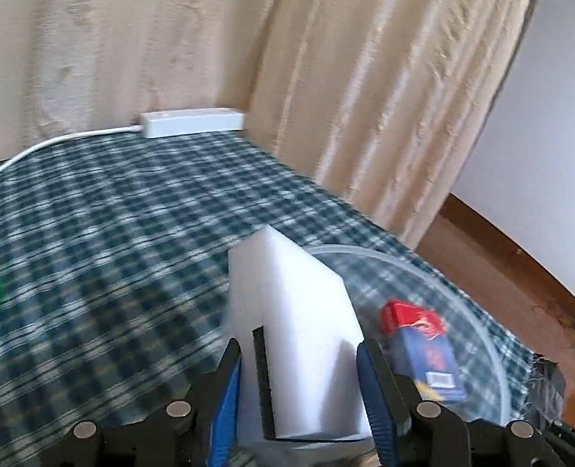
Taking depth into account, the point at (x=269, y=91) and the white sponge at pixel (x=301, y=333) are 0.47 m apart.
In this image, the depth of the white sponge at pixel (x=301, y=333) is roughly 0.10 m.
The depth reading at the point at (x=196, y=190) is 0.36 m.
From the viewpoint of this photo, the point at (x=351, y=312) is 0.14 m away.
